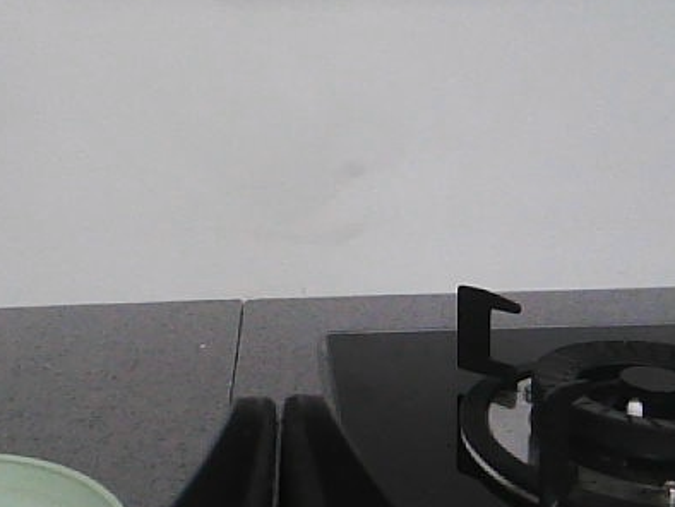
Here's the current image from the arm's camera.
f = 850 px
Operator: What's the 3D distance point (334, 314) to point (191, 223)? Give it in cm.
Robot: 13.4 centimeters.
Operator: What depth would a depth sensor at the camera report for point (21, 345)? Give it in cm.
Robot: 58.0 centimeters.
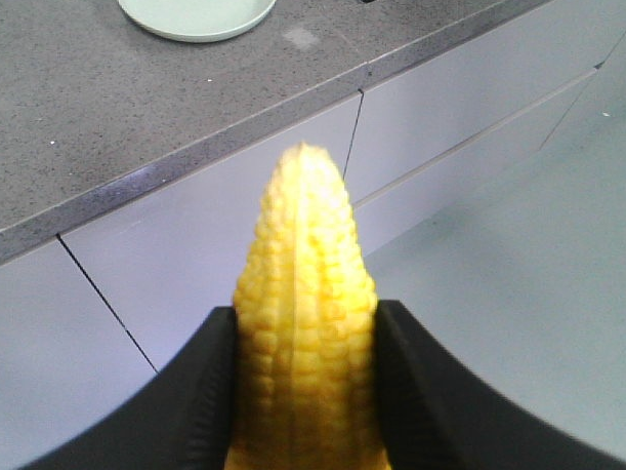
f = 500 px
Operator: What's the 3D distance point (548, 80) to point (371, 17)? Give it in cm.
Robot: 59.2 centimeters.
Operator: What depth would a depth sensor at the camera report for point (90, 169)? Give it in cm.
Robot: 49.3 centimeters.
